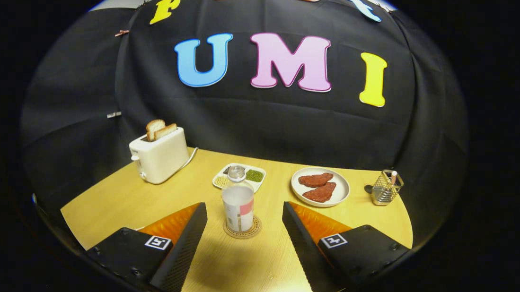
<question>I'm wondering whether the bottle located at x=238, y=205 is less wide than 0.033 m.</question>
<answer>No</answer>
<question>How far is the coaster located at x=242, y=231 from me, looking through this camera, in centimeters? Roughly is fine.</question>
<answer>Close to 29 cm.</answer>
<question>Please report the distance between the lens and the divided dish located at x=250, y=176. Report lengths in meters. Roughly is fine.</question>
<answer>Depth: 0.50 m.</answer>
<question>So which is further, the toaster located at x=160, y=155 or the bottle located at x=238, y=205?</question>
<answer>The toaster is the farther one.</answer>
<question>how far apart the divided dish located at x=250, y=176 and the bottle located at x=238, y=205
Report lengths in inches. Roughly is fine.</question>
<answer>About 10 in, straight-line.</answer>
